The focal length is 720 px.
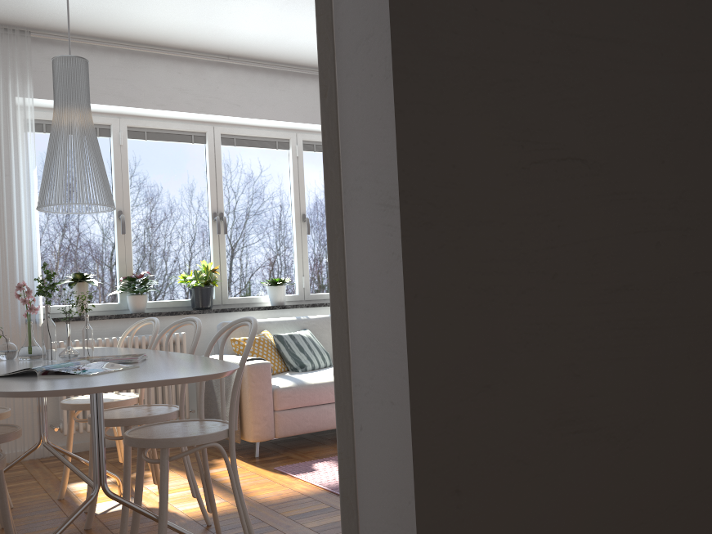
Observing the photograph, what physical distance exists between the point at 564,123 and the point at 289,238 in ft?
18.0

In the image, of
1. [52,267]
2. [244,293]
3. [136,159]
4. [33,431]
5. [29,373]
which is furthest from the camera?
[244,293]

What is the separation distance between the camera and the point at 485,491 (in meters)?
0.73

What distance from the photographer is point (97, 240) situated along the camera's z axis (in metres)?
5.36

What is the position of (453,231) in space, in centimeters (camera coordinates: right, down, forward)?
(10, -3, 72)

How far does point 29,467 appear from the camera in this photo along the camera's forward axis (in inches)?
178

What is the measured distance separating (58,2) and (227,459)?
3.34m

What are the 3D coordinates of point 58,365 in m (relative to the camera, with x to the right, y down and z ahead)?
(-0.99, 0.33, 2.39)

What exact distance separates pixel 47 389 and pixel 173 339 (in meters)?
3.32

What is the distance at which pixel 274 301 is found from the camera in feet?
19.4

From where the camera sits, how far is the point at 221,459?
4.48 metres

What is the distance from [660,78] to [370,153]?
431 millimetres

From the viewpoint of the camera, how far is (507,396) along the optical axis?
75 cm

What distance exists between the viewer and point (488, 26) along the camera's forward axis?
0.77m

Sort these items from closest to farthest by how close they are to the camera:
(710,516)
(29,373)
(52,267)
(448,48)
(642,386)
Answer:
(448,48) → (642,386) → (710,516) → (29,373) → (52,267)

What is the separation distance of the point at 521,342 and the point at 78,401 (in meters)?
3.39

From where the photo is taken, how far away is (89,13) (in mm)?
4719

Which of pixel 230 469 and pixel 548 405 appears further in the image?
pixel 230 469

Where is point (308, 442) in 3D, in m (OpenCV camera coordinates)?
(-0.32, 1.20, 4.90)

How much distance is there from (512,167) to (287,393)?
3957 mm

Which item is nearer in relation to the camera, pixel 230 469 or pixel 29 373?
pixel 29 373

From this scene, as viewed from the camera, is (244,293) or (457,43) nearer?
(457,43)

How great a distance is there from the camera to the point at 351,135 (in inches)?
29.9
